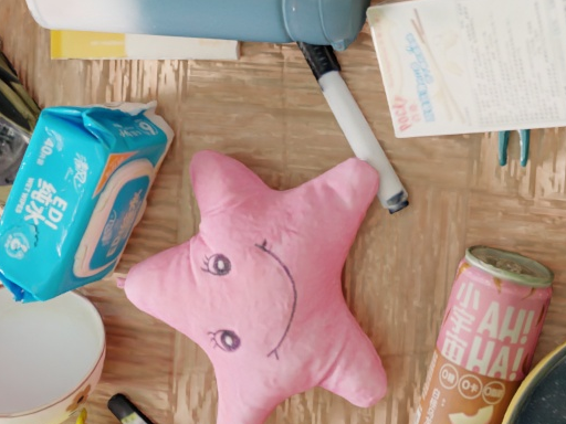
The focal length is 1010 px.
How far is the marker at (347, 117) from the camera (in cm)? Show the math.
Edges: (313, 45), (400, 210)
Actual size parallel to the image plane ≈ 12.0 cm
Size in the image = sqrt((400 - 313)^2 + (210 - 45)^2) = 187 px
Distance = focal length * actual size / size in the image = 1010 * 12.0 / 187 = 64.8 cm
